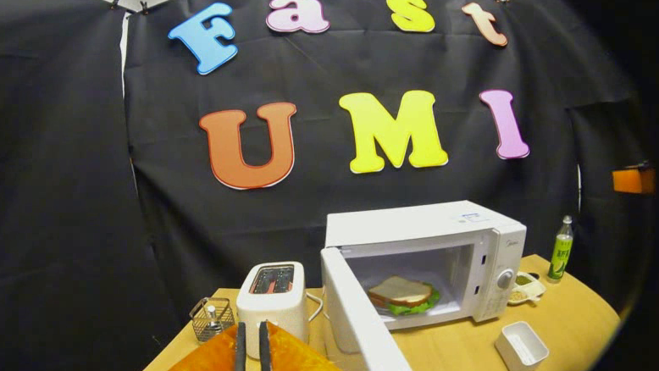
Query: Which one is less deep in the scene, the toaster at (273, 295) or pixel (458, 286)? Tell me briefly.
Result: The toaster at (273, 295) is nearer.
Query: closer one? the microwave at (428, 257) / pixel (312, 285)
Tell me briefly.
Result: It looks like the microwave at (428, 257) is nearer.
Query: Which of pixel (302, 364) or pixel (367, 226) is the shorter distance from the camera? Tell me briefly.
Result: Pixel (302, 364) is closest.
Query: which one is more distant pixel (345, 146) or pixel (47, 156)
Tell me briefly.
Result: Farther: pixel (345, 146)
Query: what depth is pixel (84, 285) at
[metres] Tell me briefly.
Result: 0.470 meters, roughly.
Query: What's the length of the vector from the microwave at (428, 257) to the toaster at (273, 295), in metres? Tell me briefly.
Result: Close to 0.408 meters.
